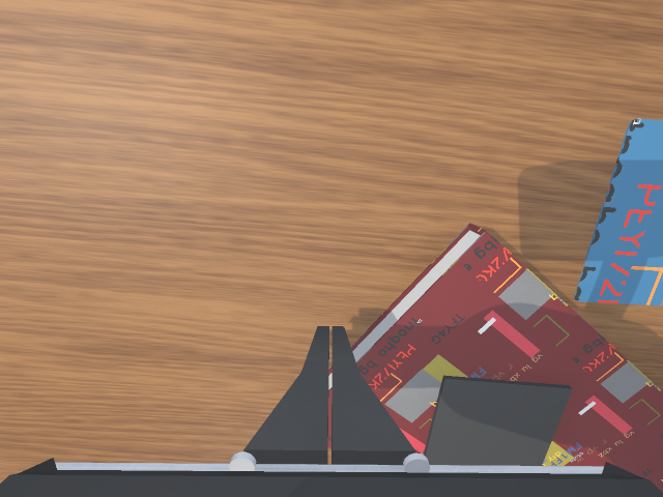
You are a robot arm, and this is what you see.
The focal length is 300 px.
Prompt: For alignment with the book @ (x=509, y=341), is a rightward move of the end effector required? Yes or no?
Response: Yes

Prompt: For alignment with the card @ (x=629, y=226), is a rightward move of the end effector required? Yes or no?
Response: Yes

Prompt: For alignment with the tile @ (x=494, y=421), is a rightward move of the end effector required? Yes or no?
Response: Yes

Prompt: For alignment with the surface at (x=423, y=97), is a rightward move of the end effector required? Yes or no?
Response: Yes

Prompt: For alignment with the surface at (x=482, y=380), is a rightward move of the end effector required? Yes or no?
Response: Yes

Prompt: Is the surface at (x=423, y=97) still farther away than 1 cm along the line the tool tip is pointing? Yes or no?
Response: Yes

